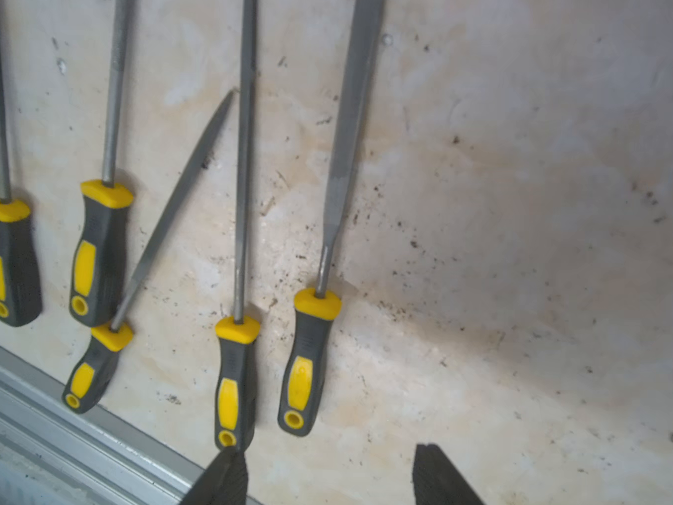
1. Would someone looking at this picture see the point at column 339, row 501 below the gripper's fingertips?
yes
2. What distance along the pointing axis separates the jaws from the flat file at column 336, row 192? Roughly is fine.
~2 in
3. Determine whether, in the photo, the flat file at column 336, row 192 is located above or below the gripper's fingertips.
above
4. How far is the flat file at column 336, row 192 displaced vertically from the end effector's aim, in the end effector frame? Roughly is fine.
2 in up
